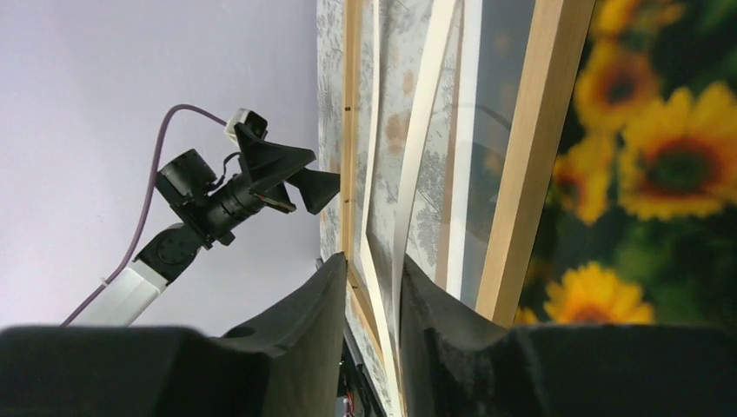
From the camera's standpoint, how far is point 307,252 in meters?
0.868

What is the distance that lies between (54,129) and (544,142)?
2.527 ft

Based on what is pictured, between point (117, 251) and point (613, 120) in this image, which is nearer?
point (613, 120)

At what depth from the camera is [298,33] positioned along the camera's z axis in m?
0.685

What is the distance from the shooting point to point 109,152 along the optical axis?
662 millimetres

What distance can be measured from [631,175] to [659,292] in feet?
0.138

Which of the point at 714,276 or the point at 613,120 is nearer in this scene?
the point at 714,276

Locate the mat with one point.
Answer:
[415, 132]

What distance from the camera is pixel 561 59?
0.488ft

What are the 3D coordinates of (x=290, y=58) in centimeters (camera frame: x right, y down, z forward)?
(-15.2, -28.7, 69.8)

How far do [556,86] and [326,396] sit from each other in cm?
14.5

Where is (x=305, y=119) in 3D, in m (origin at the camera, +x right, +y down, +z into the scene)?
(-0.133, -0.186, 0.749)

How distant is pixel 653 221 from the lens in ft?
0.423

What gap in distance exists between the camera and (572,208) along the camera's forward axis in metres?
0.161

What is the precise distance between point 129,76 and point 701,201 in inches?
29.90

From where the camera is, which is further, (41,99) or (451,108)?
(41,99)

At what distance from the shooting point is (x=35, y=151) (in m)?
0.626

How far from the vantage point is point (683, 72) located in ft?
0.380
